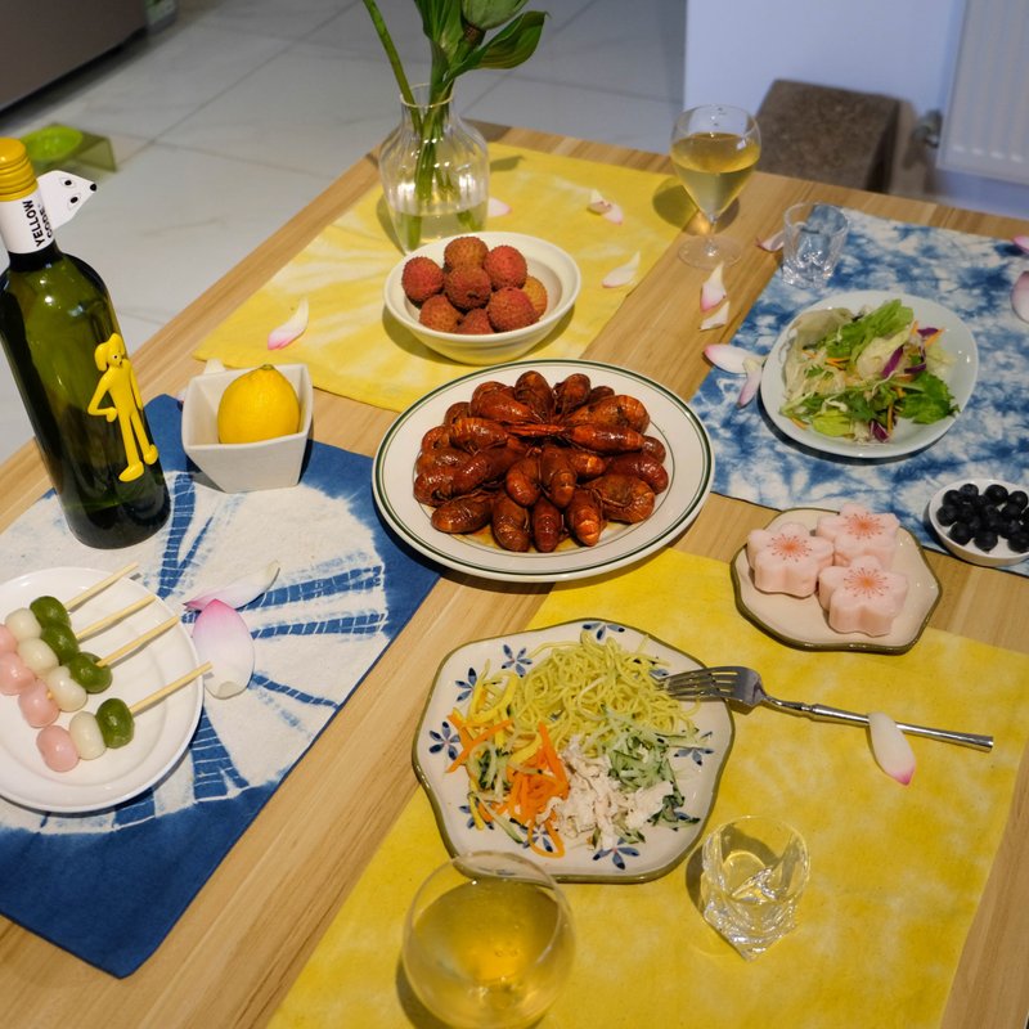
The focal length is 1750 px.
Q1. Determine whether the dango skewer seen at (x=102, y=727) is wider than 4 cm.
A1. no

Q2. which is bigger between the silver fork seen at (x=756, y=693) and the yellow tie-dye placemat seen at (x=369, y=255)
A2. Probably the yellow tie-dye placemat.

Q3. How far back from the lens is the dango skewer seen at (x=102, y=727)?
A3. Approximately 106 cm.

Q4. How long is the plate of cooked crayfish seen at (x=544, y=471), measured along its longest visible side?
A4. About 23 cm, I think.

